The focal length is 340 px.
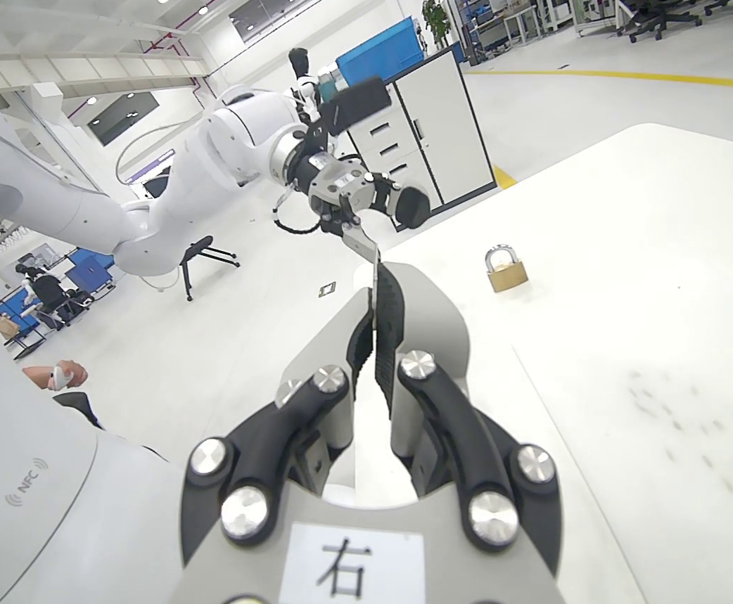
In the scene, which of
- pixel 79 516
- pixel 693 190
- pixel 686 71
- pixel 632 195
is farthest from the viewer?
pixel 686 71

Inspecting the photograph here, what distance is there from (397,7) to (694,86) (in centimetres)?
523.2

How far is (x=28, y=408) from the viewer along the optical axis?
0.856ft

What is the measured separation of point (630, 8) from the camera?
2.890 m

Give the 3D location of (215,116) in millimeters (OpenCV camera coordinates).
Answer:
(-175, -220, 377)

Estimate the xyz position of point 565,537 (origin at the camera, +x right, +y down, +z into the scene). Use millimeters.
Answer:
(137, 161, 232)

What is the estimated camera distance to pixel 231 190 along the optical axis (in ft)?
1.445

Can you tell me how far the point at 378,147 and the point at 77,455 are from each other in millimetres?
1870

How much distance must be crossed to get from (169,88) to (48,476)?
713.2cm

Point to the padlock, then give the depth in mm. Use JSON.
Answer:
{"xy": [505, 271], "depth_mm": 419}

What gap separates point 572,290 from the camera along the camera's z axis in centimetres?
38.2

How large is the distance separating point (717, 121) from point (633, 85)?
932 millimetres

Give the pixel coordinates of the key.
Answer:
(375, 296)

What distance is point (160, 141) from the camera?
5.359m

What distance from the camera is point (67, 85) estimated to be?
14.025 ft

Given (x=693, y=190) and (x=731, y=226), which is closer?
(x=731, y=226)

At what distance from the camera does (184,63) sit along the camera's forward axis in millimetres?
5678

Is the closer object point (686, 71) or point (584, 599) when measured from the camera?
point (584, 599)

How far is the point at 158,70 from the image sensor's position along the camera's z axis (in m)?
5.381
